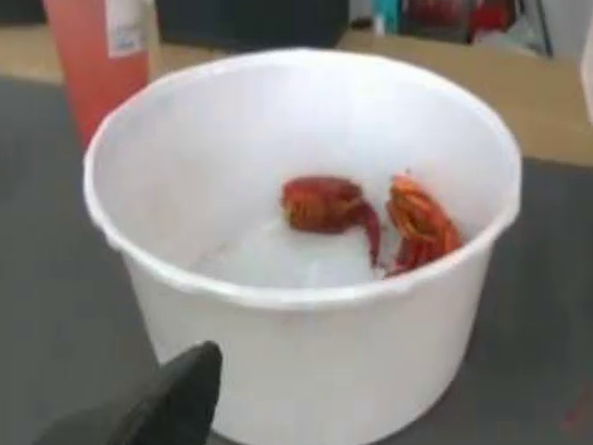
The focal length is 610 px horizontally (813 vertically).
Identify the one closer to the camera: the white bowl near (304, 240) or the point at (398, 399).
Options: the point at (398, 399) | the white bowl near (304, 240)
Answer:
the point at (398, 399)
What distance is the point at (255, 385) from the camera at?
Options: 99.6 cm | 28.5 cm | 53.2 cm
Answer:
28.5 cm
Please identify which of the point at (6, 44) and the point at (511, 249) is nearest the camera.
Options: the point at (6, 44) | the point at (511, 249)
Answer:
the point at (511, 249)
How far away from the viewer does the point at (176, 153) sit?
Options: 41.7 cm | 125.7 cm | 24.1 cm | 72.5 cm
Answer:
41.7 cm
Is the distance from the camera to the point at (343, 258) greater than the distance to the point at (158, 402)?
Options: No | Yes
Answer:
Yes
